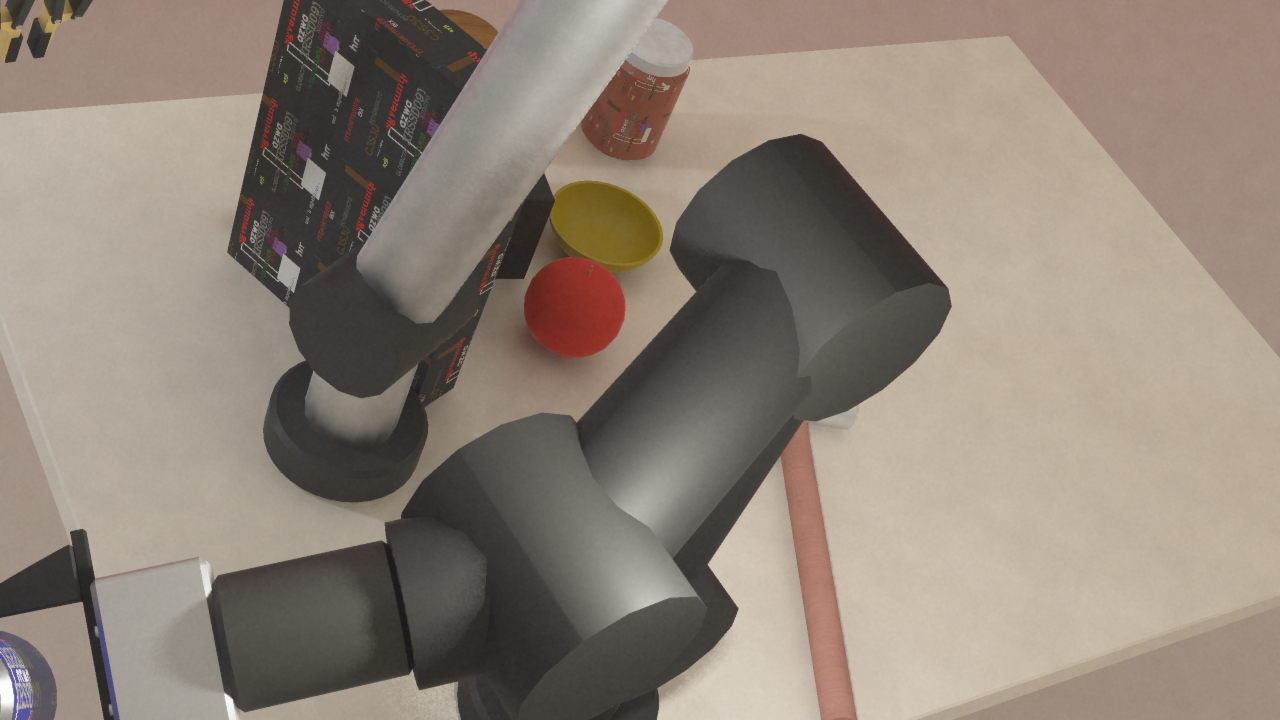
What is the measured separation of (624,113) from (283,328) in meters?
0.388

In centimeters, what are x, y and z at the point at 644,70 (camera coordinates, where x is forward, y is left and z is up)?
(153.2, -0.4, 25.0)

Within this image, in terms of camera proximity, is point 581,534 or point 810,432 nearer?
point 581,534

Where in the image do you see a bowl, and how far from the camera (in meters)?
(605, 225), 1.533 meters

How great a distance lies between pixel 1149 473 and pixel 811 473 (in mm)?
355

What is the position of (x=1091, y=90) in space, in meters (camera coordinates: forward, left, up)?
(3.716, -0.944, 0.564)

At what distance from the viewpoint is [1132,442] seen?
157.6 centimetres

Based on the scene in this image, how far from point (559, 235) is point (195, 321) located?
0.310 metres

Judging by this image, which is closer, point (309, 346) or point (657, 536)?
point (657, 536)

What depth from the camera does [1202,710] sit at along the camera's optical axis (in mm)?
2644

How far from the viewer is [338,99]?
3.989ft

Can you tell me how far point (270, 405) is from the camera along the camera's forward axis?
1.250m

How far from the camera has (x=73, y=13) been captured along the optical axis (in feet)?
4.035

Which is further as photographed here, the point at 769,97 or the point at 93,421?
the point at 769,97

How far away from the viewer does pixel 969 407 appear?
1.536 metres

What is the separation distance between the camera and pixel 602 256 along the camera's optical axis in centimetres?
150.7

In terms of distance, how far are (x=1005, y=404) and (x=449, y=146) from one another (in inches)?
27.22

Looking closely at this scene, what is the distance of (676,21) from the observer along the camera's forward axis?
3.393 m
